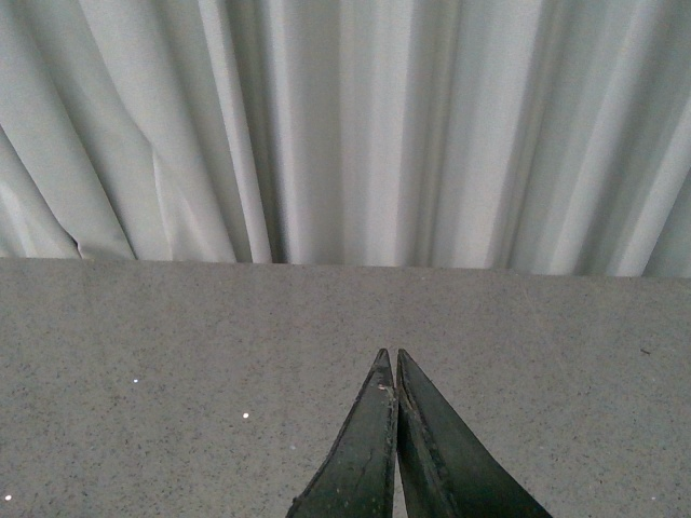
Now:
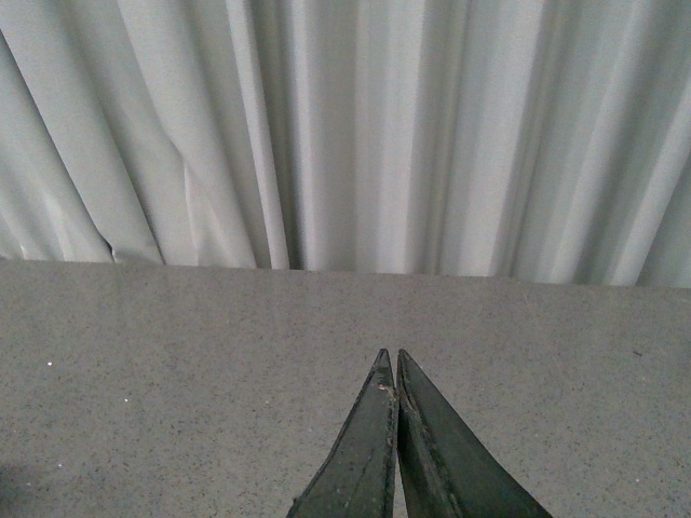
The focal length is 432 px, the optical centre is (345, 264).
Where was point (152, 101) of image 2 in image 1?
[111, 80]
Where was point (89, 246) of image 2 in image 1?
[52, 241]
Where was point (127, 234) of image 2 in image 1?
[94, 228]
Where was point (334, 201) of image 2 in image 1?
[318, 189]
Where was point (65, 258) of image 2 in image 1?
[27, 254]
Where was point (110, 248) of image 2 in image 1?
[75, 243]
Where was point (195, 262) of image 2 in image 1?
[170, 257]
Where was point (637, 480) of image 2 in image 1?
[653, 498]
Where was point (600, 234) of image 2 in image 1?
[603, 222]
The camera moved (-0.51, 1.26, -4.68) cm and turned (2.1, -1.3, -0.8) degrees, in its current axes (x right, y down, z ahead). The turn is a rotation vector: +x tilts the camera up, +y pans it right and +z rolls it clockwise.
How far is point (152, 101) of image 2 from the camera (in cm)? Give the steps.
Match in image 1: (111, 80)
Lens distortion: small
With the camera's turn undone = (111, 80) rotated by (-2.1, 1.3, 0.8) degrees = (129, 97)
Disparity in x = 129 − 152 = -23 px
Pixels from centre = 129 − 345 = -216 px
Depth = (focal length × move right − pixels from centre × move ahead) ÷ disparity = (432 × (-0.51) − (-216) × (-4.68)) ÷ (-23) = (-220.32 − 1010.88) ÷ (-23) = -1231.2 ÷ (-23) = 53.5 cm
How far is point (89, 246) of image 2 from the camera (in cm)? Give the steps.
Match in image 1: (52, 241)
Lens distortion: small
With the camera's turn undone = (52, 241) rotated by (-2.1, 1.3, 0.8) degrees = (67, 253)
Disparity in x = 67 − 89 = -22 px
Pixels from centre = 67 − 345 = -278 px
Depth = (focal length × move right − pixels from centre × move ahead) ÷ disparity = (432 × (-0.51) − (-278) × (-4.68)) ÷ (-22) = (-220.32 − 1301.04) ÷ (-22) = -1521.36 ÷ (-22) = 69.2 cm
